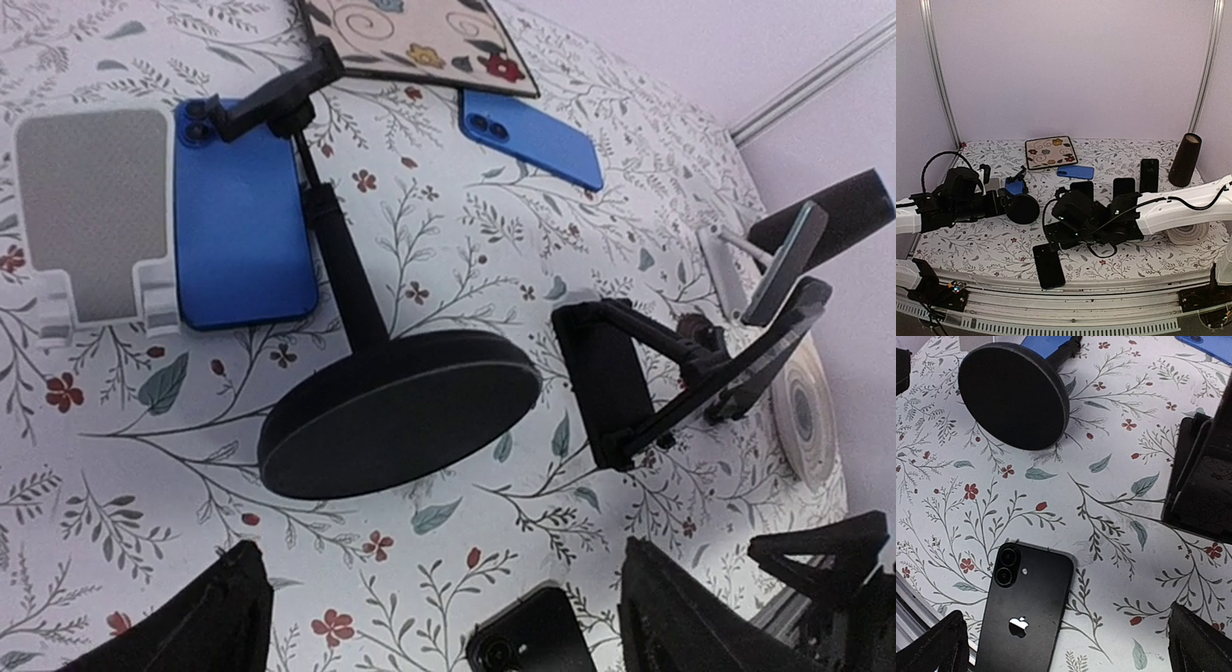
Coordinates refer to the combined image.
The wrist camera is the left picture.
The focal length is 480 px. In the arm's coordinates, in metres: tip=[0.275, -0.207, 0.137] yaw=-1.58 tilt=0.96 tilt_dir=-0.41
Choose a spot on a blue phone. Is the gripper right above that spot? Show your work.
Blue phone: at (247, 209)
Where the gripper would land: (307, 542)
Error right in the picture ~ -0.051 m
Error up in the picture ~ 0.162 m
Picture right, in the arm's axes = (cos(yaw), sin(yaw)) = (cos(-1.58), sin(-1.58)) = (-0.009, -1.000)
Picture up, in the arm's axes = (-sin(yaw), cos(yaw)) = (1.000, -0.009)
Move = error right * picture right + error up * picture up = -0.051 * (-0.009, -1.000) + 0.162 * (1.000, -0.009) = (0.162, 0.050) m
Target = tip + move = (0.275, -0.207) + (0.162, 0.050) = (0.437, -0.157) m
Length of the move = sqrt(0.162**2 + 0.050**2) = 0.170 m
Lined up (within 0.02 m)? 0.170 >= 0.02, so no
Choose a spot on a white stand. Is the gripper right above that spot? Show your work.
White stand: at (98, 209)
Where the gripper would land: (307, 542)
Error right in the picture ~ -0.110 m
Error up in the picture ~ 0.109 m
Picture right, in the arm's axes = (cos(yaw), sin(yaw)) = (cos(-1.58), sin(-1.58)) = (-0.009, -1.000)
Picture up, in the arm's axes = (-sin(yaw), cos(yaw)) = (1.000, -0.009)
Move = error right * picture right + error up * picture up = -0.110 * (-0.009, -1.000) + 0.109 * (1.000, -0.009) = (0.110, 0.109) m
Target = tip + move = (0.275, -0.207) + (0.110, 0.109) = (0.385, -0.098) m
Length of the move = sqrt(0.110**2 + 0.109**2) = 0.155 m
Lined up (within 0.02 m)? 0.155 >= 0.02, so no
